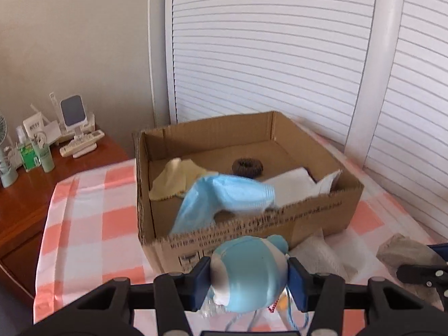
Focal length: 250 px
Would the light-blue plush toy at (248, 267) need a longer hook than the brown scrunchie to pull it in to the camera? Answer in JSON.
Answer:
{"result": "no"}
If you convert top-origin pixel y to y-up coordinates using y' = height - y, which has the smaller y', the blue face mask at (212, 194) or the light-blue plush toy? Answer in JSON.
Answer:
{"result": "the light-blue plush toy"}
